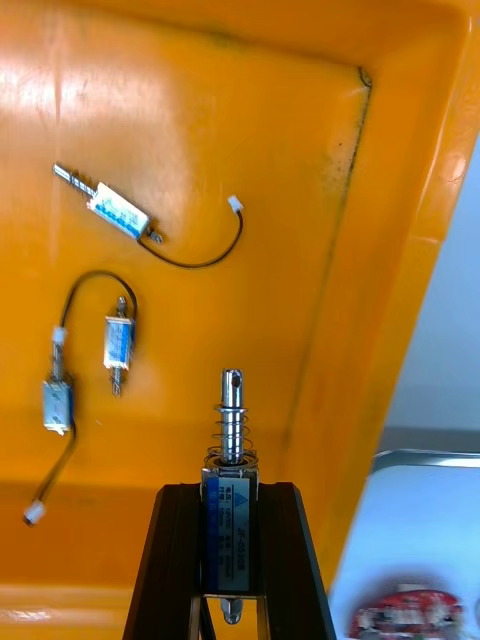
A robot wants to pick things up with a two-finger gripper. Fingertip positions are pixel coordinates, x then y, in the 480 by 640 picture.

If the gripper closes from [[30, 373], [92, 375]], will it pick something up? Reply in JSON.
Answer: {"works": true}

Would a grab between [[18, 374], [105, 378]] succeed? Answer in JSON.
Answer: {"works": true}

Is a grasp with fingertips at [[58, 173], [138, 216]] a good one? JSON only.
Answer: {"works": false, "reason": "too_narrow"}

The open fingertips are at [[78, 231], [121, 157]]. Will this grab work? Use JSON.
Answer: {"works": true}

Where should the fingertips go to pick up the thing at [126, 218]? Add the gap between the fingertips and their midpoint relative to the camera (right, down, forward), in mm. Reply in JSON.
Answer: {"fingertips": [[84, 226], [121, 167]], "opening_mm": 36, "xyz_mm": [-65, -58, 200]}

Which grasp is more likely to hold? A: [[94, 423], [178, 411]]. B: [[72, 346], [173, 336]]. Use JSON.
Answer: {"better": "B", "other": "misses"}

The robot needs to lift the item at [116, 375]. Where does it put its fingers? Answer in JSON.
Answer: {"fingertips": [[89, 342], [155, 346]]}

